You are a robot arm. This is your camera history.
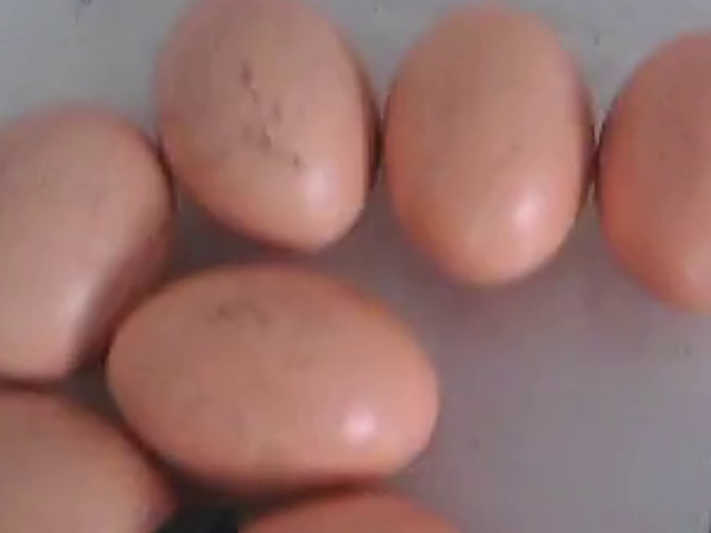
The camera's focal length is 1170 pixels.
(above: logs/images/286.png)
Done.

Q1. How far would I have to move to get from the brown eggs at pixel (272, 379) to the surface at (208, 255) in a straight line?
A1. 56 mm.

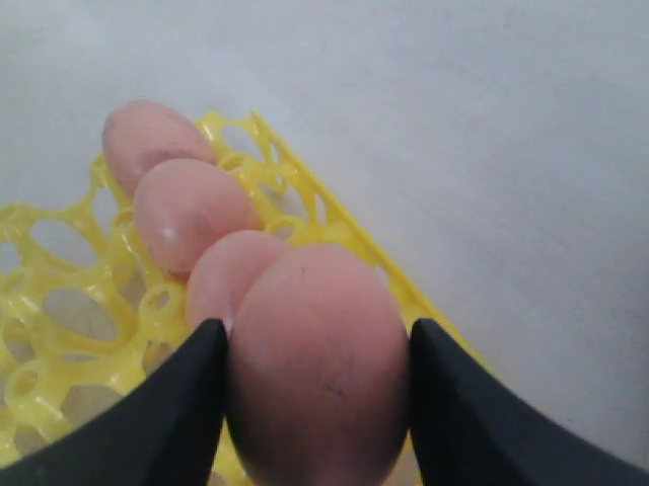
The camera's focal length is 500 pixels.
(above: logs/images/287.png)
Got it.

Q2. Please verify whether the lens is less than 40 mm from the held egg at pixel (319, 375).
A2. No.

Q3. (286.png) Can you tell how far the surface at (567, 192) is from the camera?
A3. 218 mm.

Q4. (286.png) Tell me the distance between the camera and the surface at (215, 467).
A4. 201 mm.

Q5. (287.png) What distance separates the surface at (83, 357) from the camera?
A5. 188 mm.

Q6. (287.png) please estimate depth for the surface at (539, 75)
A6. 278 mm.

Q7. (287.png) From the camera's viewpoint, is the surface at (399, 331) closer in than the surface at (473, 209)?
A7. Yes.

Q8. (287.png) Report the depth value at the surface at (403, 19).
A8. 352 mm.

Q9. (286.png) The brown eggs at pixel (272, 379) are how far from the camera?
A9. 199 mm.

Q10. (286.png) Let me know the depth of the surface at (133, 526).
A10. 197 mm.

